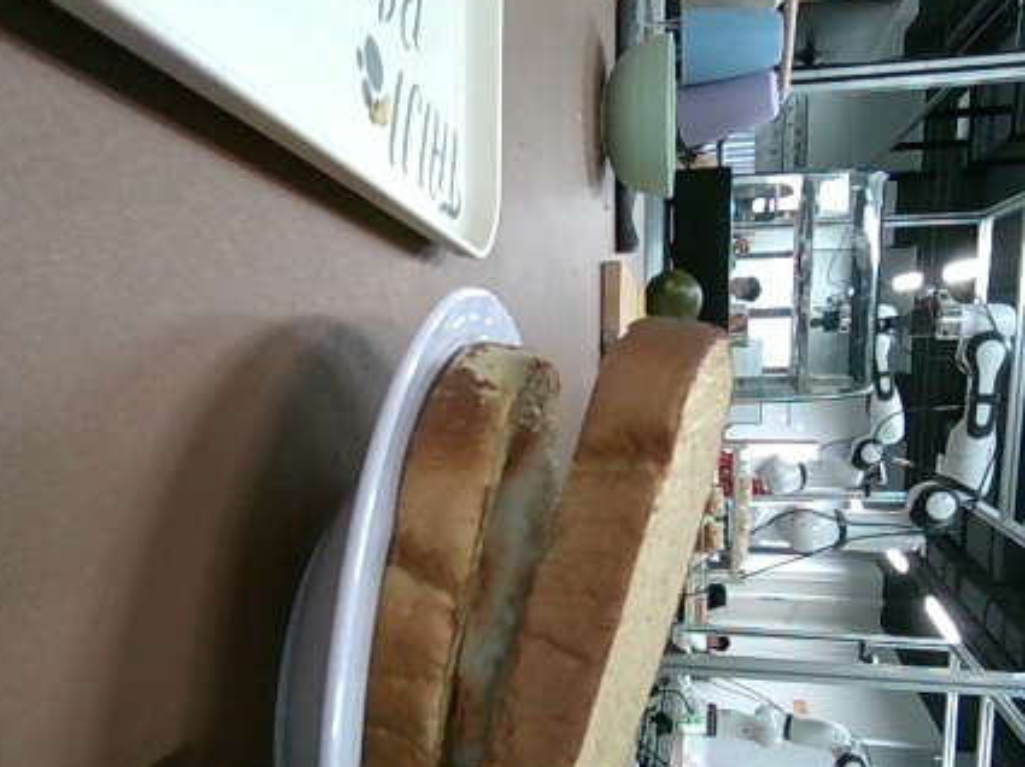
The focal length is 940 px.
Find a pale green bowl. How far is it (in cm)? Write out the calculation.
Pixel: (642, 85)
Endpoints: (640, 44), (640, 191)
Size in the image = 191 − 44 = 147 px
Real size ≈ 11.6 cm
Distance = focal length × real size / size in the image = 940 × 11.6 / 147 = 74.2 cm
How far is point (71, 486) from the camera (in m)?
0.139
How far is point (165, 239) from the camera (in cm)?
16.1
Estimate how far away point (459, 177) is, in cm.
33.5
